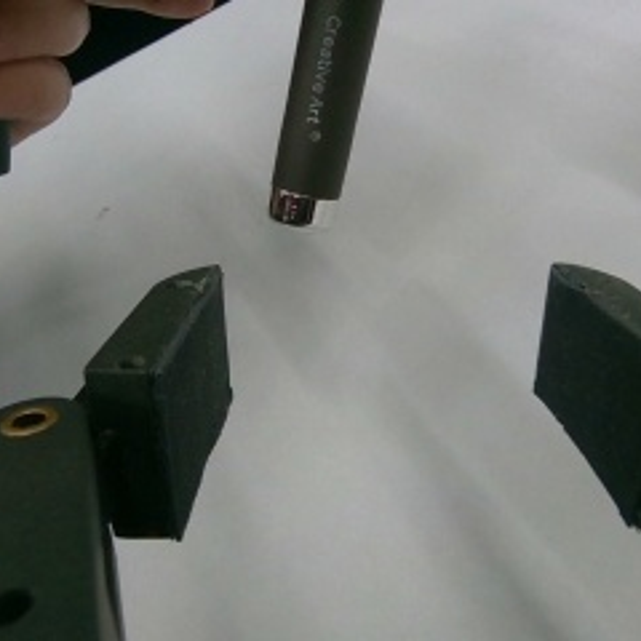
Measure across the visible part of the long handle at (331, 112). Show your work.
True size ≈ 1.7 cm
Endpoints: (287, 103), (355, 117)
Apparent size = √((355 - 287)² + (117 - 103)²) = 69 px
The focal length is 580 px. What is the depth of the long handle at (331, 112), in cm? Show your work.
Depth = focal length × true size / apparent size = 580 × 1.7 / 69 = 14.3 cm
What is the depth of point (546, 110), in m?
0.246
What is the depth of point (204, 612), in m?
0.157
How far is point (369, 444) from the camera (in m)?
0.174
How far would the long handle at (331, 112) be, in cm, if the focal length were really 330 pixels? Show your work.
Depth = focal length × true size / apparent size = 330 × 1.7 / 69 = 8.1 cm
